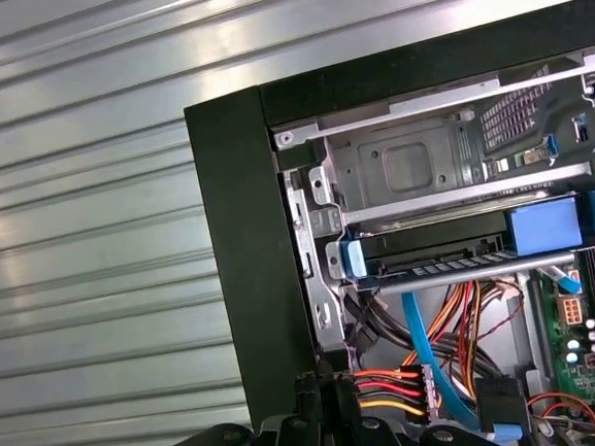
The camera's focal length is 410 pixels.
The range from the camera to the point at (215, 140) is 17.9 cm.
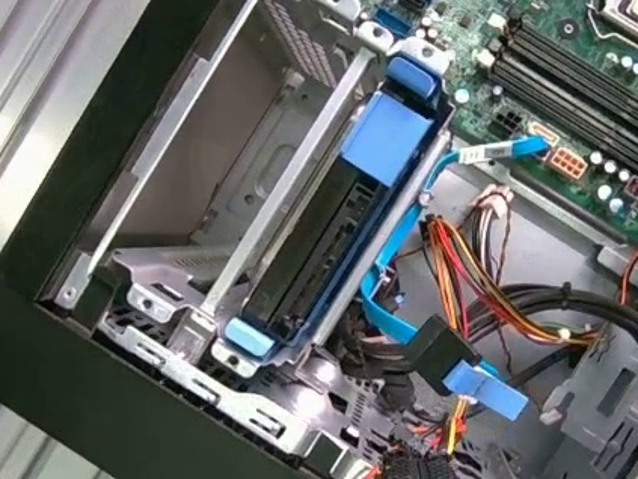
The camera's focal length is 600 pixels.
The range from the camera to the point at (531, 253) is 34.6 cm.
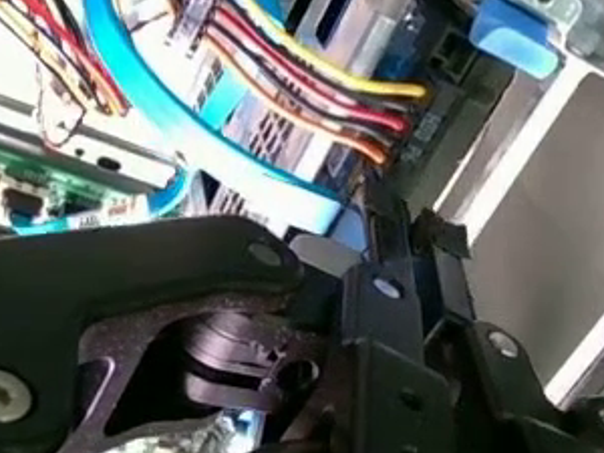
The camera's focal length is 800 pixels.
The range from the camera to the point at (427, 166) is 16.9 cm.
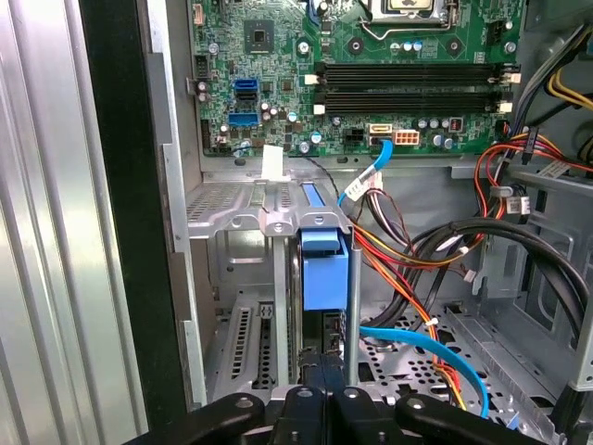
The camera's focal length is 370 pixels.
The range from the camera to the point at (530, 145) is 26.2 cm.
